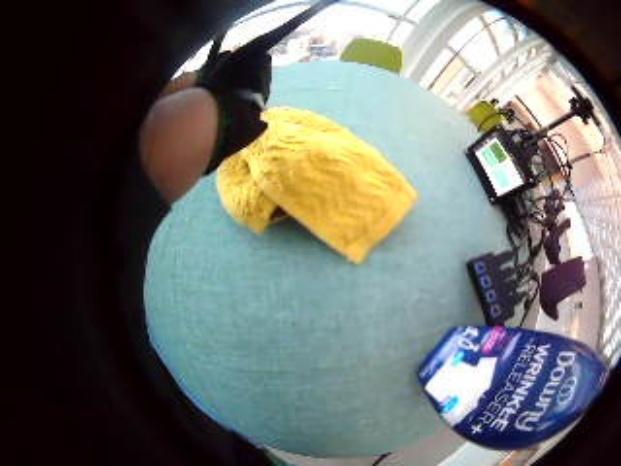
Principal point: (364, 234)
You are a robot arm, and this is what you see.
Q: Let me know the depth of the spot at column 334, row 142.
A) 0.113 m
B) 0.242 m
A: A
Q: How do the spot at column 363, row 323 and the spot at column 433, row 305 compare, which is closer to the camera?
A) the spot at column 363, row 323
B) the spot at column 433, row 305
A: A
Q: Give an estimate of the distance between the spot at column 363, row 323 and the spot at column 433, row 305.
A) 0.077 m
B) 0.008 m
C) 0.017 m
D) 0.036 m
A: A
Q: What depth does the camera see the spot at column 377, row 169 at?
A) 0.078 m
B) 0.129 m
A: B
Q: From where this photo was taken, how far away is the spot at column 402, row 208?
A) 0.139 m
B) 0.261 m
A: A
